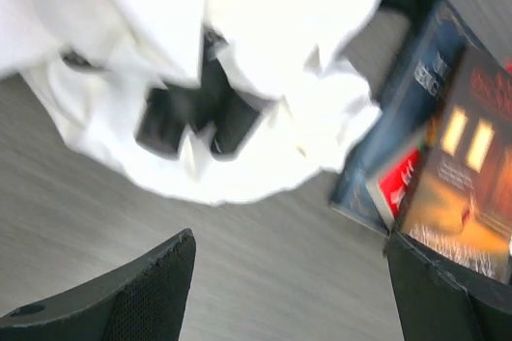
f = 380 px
* **required lateral move for the brown book near 470,187:** Right
* **the brown book near 470,187 z distance from camera:** 13.2 inches
